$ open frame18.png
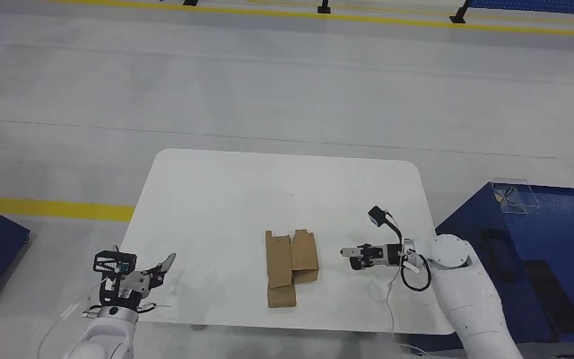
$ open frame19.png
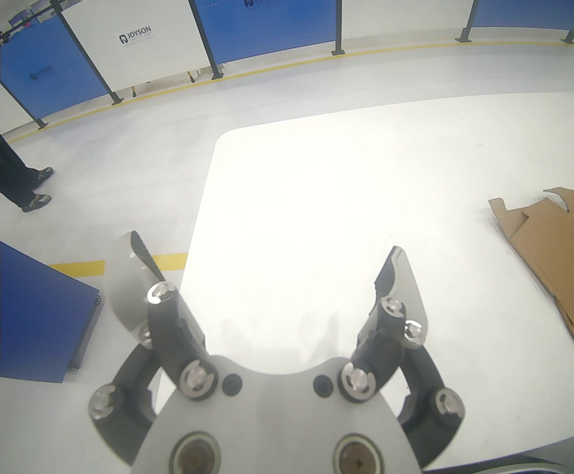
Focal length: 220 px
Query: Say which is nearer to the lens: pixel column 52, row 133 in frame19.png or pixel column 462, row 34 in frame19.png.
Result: Pixel column 462, row 34 in frame19.png.
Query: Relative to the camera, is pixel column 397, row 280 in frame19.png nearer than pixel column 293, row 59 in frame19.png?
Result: Yes.
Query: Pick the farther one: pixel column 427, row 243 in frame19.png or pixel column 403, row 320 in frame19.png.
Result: Pixel column 427, row 243 in frame19.png.
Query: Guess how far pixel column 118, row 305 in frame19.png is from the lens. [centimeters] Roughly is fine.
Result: ~8cm.
